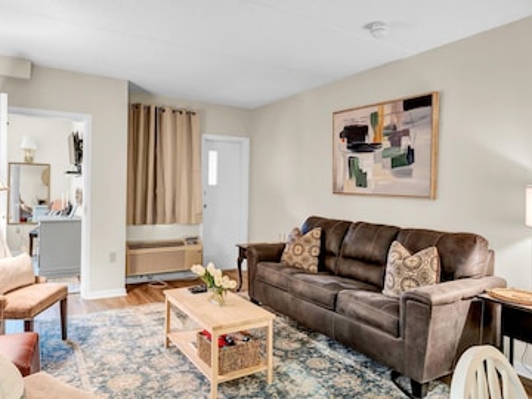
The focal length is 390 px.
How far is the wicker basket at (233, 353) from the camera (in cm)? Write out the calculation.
Opposite edges: (197, 352), (263, 354)
Real size: about 40.6 cm
Apparent size = sqrt((263 - 197)^2 + (354 - 352)^2) = 66 px
Distance = focal length * real size / apparent size = 390 * 40.6 / 66 = 239.9 cm
